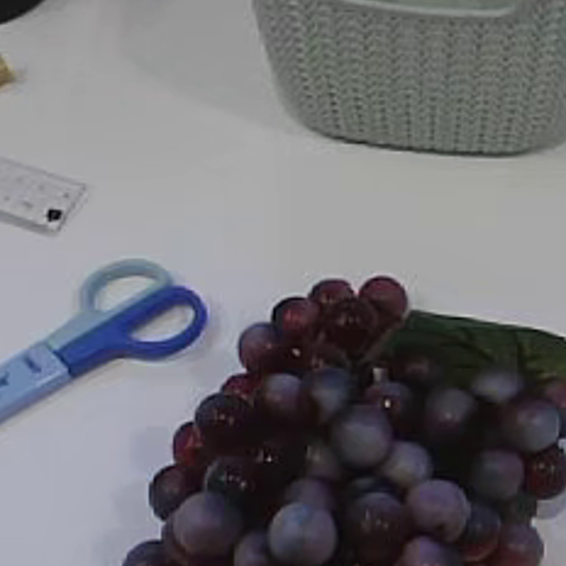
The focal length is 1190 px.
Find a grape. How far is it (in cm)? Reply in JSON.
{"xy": [303, 537], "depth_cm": 31.5}
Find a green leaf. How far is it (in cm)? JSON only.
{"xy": [459, 342], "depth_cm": 37.0}
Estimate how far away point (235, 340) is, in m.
0.439
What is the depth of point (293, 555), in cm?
31.6
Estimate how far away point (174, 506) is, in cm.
36.8
